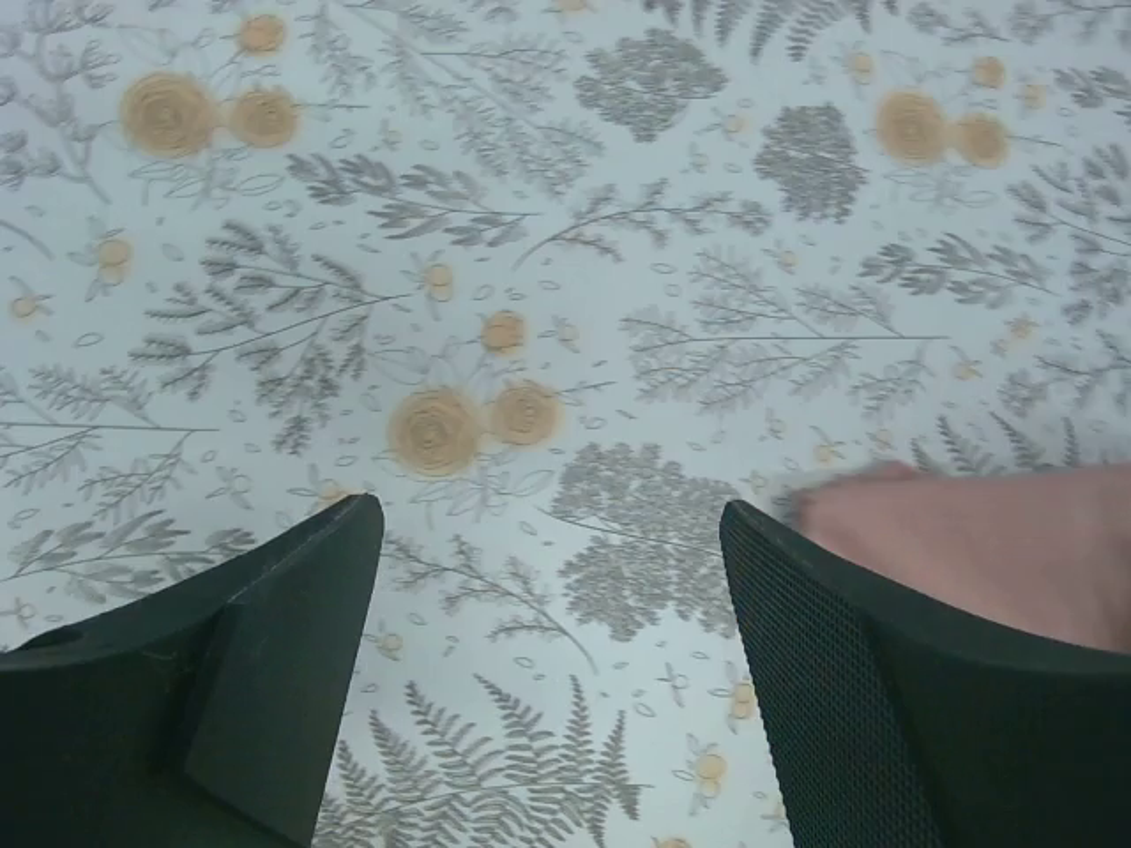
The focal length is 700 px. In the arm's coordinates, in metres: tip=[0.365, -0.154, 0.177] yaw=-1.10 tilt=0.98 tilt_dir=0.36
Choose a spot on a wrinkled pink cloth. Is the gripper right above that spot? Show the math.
Wrinkled pink cloth: pixel (1027, 552)
Spot straight below the gripper: (486, 505)
Error right in the picture: about 0.248 m
Error up in the picture: about -0.020 m
Picture right, in the arm's axes = (cos(yaw), sin(yaw)) = (cos(-1.10), sin(-1.10)) = (0.454, -0.891)
Picture up, in the arm's axes = (-sin(yaw), cos(yaw)) = (0.891, 0.454)
Move = error right * picture right + error up * picture up = 0.248 * (0.454, -0.891) + (-0.020) * (0.891, 0.454) = (0.095, -0.230) m
Target = tip + move = (0.365, -0.154) + (0.095, -0.230) = (0.460, -0.384) m
Length of the move = sqrt(0.095^2 + (-0.230)^2) = 0.249 m
Lined up (within 0.02 m)? 0.249 >= 0.02, so no
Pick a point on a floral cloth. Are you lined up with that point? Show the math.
Floral cloth: pixel (555, 274)
Spot straight below the gripper: (486, 505)
Error right in the picture: about 0.030 m
Error up in the picture: about 0.107 m
Picture right, in the arm's axes = (cos(yaw), sin(yaw)) = (cos(-1.10), sin(-1.10)) = (0.454, -0.891)
Picture up, in the arm's axes = (-sin(yaw), cos(yaw)) = (0.891, 0.454)
Move = error right * picture right + error up * picture up = 0.030 * (0.454, -0.891) + 0.107 * (0.891, 0.454) = (0.109, 0.022) m
Target = tip + move = (0.365, -0.154) + (0.109, 0.022) = (0.474, -0.132) m
Length of the move = sqrt(0.109^2 + 0.022^2) = 0.111 m
Lined up (within 0.02 m)? 0.111 >= 0.02, so no
